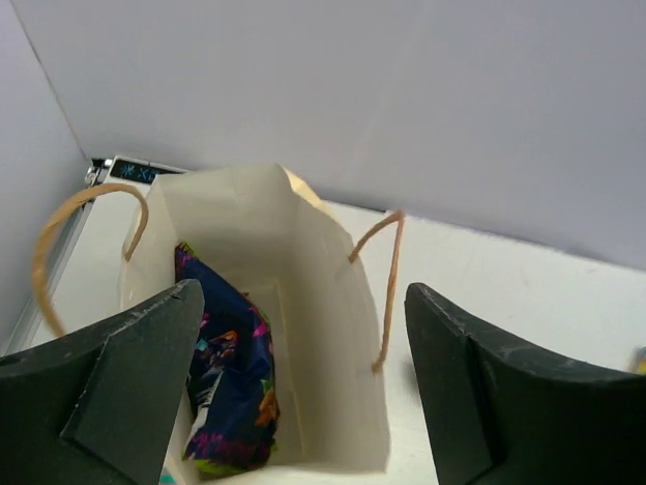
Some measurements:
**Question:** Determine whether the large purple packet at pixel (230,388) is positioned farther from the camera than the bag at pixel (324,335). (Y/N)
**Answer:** N

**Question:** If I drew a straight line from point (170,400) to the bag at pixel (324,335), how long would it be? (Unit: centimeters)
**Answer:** 25.2

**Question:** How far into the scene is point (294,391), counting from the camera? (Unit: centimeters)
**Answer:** 45.8

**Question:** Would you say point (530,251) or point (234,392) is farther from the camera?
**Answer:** point (530,251)

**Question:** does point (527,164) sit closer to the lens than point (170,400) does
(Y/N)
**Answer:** N

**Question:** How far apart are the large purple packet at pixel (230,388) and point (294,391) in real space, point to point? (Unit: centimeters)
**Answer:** 18.0

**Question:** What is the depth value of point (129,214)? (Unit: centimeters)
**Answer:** 55.0

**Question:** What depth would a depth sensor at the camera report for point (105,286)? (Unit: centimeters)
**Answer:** 49.9

